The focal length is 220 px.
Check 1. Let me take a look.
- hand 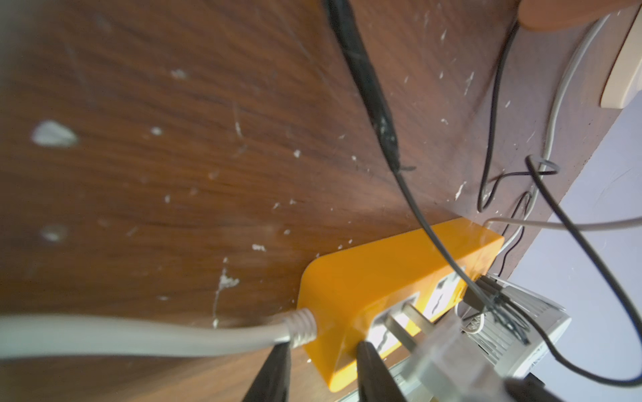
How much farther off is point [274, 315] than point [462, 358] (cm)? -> 2.3 cm
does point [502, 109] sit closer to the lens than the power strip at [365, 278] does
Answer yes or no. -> no
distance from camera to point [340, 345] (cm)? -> 8.7 cm
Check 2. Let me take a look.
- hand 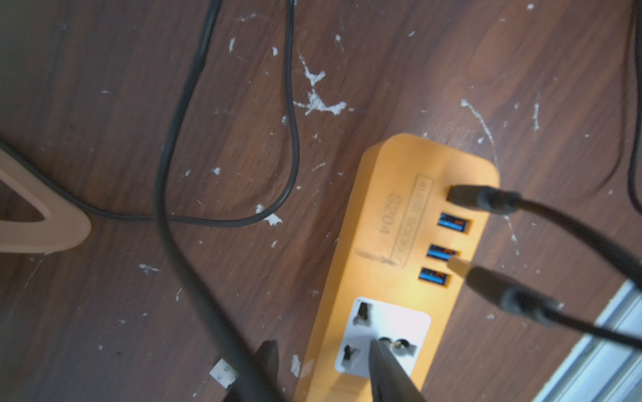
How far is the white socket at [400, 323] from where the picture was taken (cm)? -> 9.3 cm
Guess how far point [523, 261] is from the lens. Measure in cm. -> 12.8 cm
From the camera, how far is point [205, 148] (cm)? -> 11.7 cm
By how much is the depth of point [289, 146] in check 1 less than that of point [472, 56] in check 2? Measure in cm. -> 4.2 cm
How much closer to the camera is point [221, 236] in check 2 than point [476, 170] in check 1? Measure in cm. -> 4.3 cm
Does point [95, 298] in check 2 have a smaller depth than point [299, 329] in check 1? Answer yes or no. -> no
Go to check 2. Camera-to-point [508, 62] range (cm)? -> 11.7 cm
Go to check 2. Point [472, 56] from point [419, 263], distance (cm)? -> 10.6 cm
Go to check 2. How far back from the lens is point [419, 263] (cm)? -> 9.0 cm
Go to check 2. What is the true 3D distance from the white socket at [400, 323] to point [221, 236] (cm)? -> 9.6 cm
